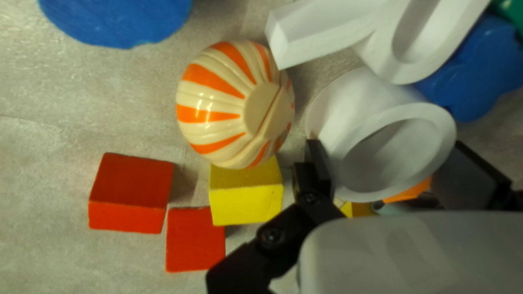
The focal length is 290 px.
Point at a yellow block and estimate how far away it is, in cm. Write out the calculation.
Location: (245, 201)
Edges: (209, 196), (283, 186)
Size in pixels = sqrt((283 - 209)**2 + (196 - 186)**2) = 75 px
Physical size ~ 4.0 cm
Distance = focal length * physical size / size in pixels = 290 * 4.0 / 75 = 15.5 cm
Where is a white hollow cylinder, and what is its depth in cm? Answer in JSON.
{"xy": [354, 117], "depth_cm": 12.7}
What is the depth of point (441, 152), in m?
0.140
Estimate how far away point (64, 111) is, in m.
0.149
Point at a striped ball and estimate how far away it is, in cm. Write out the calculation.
Location: (218, 109)
Edges: (198, 54), (272, 157)
Size in pixels = sqrt((272 - 198)**2 + (157 - 54)**2) = 127 px
Physical size ~ 5.2 cm
Distance = focal length * physical size / size in pixels = 290 * 5.2 / 127 = 11.9 cm
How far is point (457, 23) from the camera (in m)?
0.103
